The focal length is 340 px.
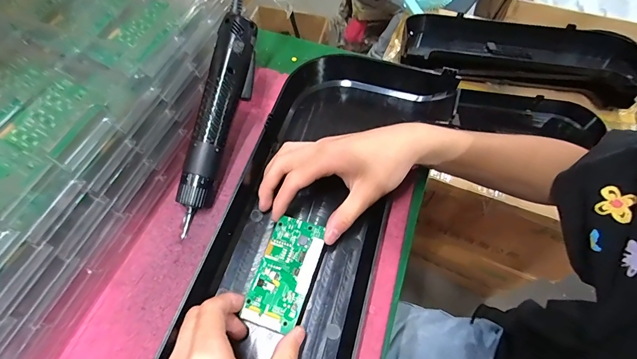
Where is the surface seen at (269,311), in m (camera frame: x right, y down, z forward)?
(-0.040, 0.109, 0.280)

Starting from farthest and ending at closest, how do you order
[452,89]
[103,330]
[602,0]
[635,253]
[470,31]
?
[602,0]
[470,31]
[452,89]
[103,330]
[635,253]

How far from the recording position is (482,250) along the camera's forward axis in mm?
815

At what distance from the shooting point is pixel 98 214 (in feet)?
0.951

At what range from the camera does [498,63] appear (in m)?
0.698

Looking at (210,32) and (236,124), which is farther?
(236,124)

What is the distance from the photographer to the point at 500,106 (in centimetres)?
73.3

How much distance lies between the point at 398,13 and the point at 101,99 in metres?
1.089

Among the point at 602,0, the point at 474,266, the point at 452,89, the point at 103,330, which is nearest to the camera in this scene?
the point at 103,330

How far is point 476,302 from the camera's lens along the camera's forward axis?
1.074 m

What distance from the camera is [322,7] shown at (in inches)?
71.95

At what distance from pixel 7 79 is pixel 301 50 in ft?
1.036

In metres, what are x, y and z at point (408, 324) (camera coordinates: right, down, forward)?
(0.125, 0.199, 0.466)

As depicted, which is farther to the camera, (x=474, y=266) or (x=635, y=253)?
(x=474, y=266)

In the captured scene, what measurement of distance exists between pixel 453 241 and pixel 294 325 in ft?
2.181

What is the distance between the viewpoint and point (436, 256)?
931mm

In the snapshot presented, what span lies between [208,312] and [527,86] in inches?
32.00

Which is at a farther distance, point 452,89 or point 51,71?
point 452,89

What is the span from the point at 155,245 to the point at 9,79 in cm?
19.2

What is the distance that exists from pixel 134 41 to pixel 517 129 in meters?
0.754

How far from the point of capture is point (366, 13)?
1.362 m

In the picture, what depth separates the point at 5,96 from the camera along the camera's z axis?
29.1 centimetres

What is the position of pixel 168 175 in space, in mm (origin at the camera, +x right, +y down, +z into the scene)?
(-153, -4, 348)
